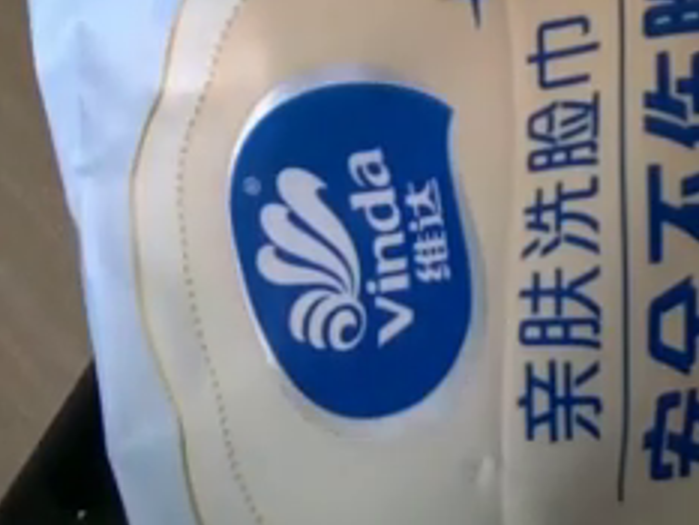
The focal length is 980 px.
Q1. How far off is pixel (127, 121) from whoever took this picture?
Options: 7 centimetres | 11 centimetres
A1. 7 centimetres

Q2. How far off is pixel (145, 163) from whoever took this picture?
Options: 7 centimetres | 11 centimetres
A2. 7 centimetres

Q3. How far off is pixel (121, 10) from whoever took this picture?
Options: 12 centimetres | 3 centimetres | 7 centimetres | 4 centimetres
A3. 7 centimetres

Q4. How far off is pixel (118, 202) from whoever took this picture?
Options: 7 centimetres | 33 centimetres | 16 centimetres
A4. 7 centimetres

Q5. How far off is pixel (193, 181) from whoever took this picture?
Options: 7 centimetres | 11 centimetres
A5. 7 centimetres

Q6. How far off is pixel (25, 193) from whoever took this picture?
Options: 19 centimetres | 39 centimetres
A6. 39 centimetres

